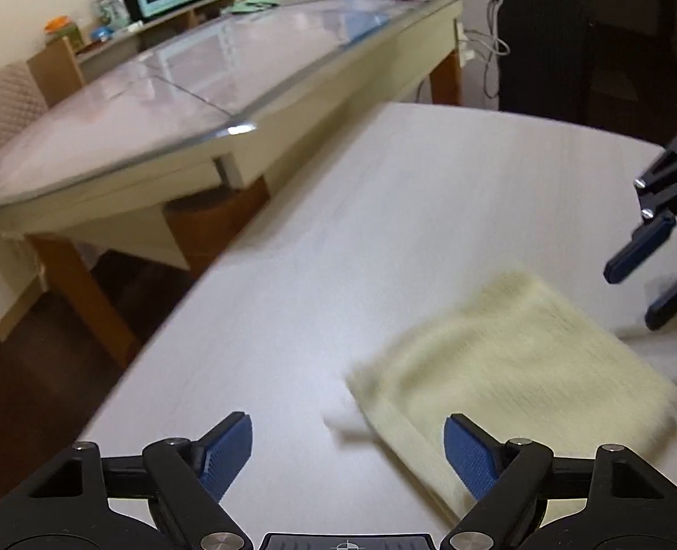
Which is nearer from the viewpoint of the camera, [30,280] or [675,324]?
[675,324]

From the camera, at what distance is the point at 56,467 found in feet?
0.234

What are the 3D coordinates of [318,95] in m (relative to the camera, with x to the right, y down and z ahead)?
(-0.022, -0.202, 0.445)

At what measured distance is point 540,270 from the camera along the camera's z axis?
0.921 feet

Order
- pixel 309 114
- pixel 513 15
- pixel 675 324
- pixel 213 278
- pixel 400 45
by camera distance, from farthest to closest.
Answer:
1. pixel 513 15
2. pixel 400 45
3. pixel 309 114
4. pixel 213 278
5. pixel 675 324

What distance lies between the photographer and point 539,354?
207 mm

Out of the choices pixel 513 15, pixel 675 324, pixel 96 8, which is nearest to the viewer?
pixel 675 324

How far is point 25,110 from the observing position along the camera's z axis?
1.153 meters

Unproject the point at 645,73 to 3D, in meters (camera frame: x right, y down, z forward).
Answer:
(2.213, -1.552, 2.223)

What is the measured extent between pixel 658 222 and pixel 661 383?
0.090 m

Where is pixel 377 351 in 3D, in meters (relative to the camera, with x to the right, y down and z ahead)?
(0.024, 0.047, 0.258)

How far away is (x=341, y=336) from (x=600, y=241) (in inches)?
8.61

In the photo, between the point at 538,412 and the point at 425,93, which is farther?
the point at 425,93

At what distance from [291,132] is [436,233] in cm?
19.3

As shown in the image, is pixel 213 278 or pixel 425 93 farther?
pixel 425 93

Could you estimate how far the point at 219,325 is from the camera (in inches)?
11.80

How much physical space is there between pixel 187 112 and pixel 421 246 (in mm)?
268

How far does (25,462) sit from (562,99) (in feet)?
6.530

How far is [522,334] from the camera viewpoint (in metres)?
0.219

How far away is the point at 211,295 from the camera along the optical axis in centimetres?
32.4

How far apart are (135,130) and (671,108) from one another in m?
2.825

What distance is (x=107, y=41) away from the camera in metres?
1.254

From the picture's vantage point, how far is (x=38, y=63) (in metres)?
1.132
